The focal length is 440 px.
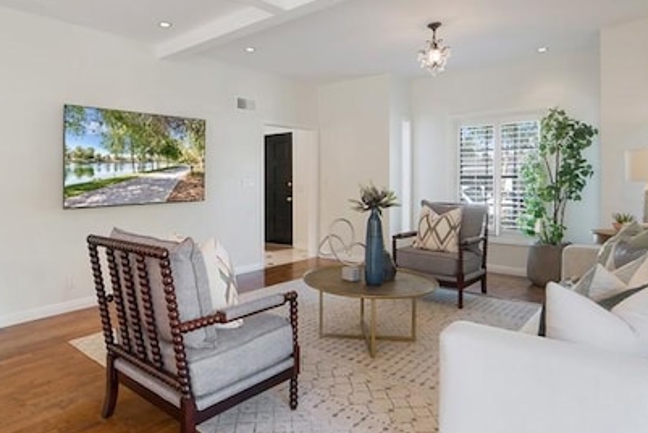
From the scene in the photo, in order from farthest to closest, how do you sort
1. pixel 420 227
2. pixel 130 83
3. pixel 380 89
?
1. pixel 380 89
2. pixel 420 227
3. pixel 130 83

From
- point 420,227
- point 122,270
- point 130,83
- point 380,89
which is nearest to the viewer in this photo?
point 122,270

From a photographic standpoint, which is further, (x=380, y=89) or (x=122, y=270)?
(x=380, y=89)

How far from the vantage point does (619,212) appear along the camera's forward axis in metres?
4.89

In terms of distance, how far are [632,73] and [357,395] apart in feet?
13.6

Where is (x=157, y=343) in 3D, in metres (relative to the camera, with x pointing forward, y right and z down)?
(2.01, -0.79, 0.59)

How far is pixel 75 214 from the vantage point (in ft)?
13.1

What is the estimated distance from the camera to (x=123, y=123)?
4.25 metres

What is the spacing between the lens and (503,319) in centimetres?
427

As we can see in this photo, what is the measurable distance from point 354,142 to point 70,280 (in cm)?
438

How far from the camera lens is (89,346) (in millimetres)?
3212

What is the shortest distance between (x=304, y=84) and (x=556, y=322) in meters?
5.81

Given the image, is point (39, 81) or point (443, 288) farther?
point (443, 288)

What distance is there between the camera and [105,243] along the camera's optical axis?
206cm

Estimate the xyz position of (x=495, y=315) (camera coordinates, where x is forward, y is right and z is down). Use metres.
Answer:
(4.34, 1.48, 0.87)

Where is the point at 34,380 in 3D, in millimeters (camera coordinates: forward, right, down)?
(2649, -1863, 1054)

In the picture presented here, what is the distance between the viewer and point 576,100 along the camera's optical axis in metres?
5.70

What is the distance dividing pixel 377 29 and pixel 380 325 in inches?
112

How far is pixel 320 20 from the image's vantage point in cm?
409

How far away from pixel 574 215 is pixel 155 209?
16.3ft

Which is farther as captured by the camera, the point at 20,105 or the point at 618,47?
the point at 618,47

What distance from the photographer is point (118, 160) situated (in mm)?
4246

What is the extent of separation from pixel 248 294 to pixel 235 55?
2859mm
